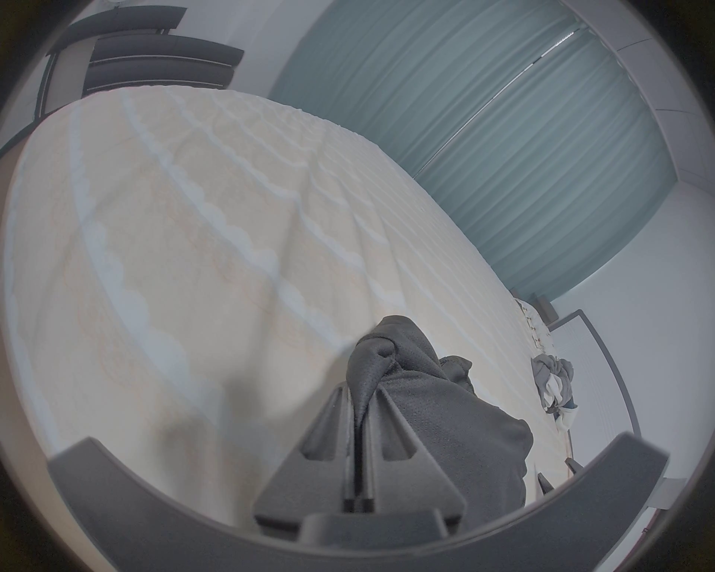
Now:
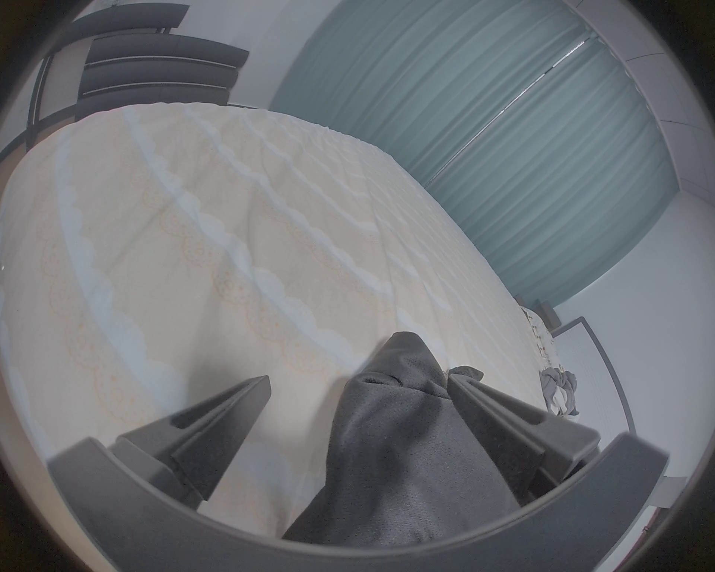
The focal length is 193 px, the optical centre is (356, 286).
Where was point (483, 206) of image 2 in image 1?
[475, 195]
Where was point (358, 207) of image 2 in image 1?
[298, 155]
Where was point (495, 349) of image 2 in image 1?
[462, 310]
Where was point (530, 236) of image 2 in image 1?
[525, 226]
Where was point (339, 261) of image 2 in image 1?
[249, 177]
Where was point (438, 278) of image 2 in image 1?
[386, 225]
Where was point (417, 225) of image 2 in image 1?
[379, 188]
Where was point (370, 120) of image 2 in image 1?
[362, 112]
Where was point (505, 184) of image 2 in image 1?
[498, 173]
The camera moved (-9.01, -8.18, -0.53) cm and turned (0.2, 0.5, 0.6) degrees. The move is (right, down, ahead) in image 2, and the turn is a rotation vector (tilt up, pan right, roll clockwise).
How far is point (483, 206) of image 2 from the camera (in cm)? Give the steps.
Match in image 1: (475, 195)
Lens distortion: too large to triangulate
Estimated depth ≈ 125.7 cm
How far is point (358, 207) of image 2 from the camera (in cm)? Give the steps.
Match in image 1: (298, 155)
Lens distortion: too large to triangulate
Estimated depth ≈ 24.5 cm
